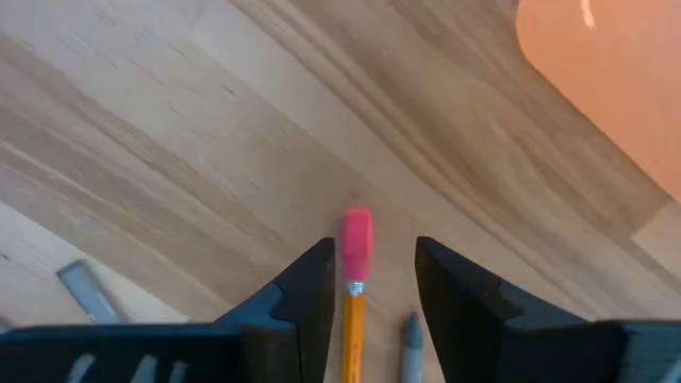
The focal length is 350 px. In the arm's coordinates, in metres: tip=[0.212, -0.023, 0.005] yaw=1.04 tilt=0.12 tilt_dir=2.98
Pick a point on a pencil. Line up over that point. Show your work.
Pencil: pixel (354, 279)
Spot straight below the gripper: (377, 228)
Offset right in the image ≈ -0.009 m
Offset up in the image ≈ -0.019 m
Image right, in the arm's axes = (cos(yaw), sin(yaw)) = (cos(1.04), sin(1.04)) = (0.506, 0.862)
Image up, in the arm's axes = (-sin(yaw), cos(yaw)) = (-0.862, 0.506)
Move = offset right · image right + offset up · image up = -0.009 · (0.506, 0.862) + (-0.019) · (-0.862, 0.506) = (0.012, -0.017) m
Goal = tip + move = (0.212, -0.023) + (0.012, -0.017) = (0.224, -0.040) m
Distance to move = √(0.012² + (-0.017)²) = 0.021 m
Lined up already (within 0.02 m)? 0.021 ≥ 0.02, so no
